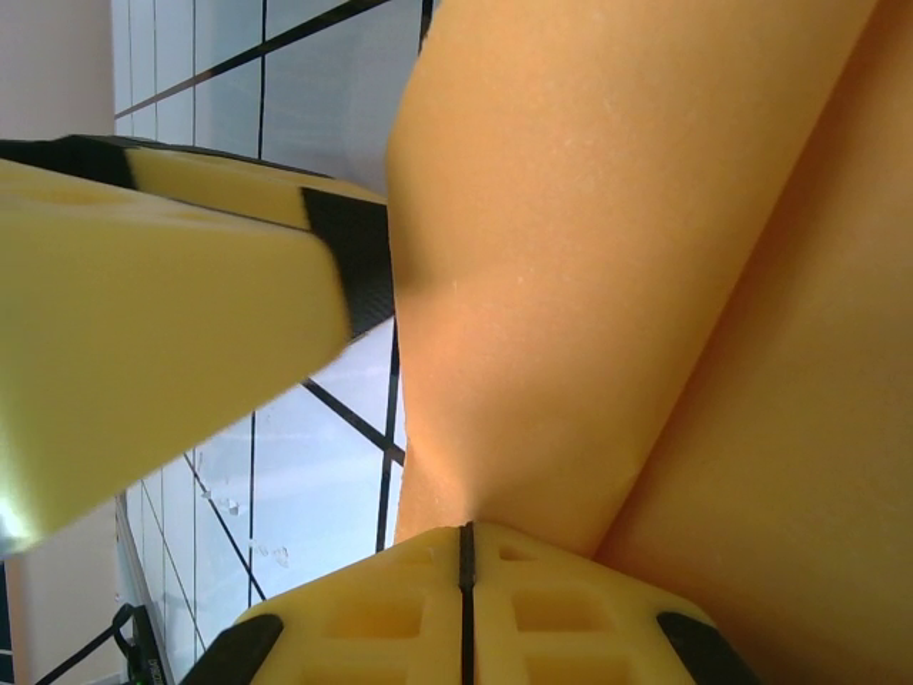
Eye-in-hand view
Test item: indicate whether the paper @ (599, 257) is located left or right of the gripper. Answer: Hmm, right.
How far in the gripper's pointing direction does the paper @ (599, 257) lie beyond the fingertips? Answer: 0.006 m.
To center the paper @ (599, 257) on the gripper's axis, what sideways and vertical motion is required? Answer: Go 0.017 m right and 0.049 m up.
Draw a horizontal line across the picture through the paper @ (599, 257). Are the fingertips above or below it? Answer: The fingertips appear below the paper @ (599, 257) in the picture.
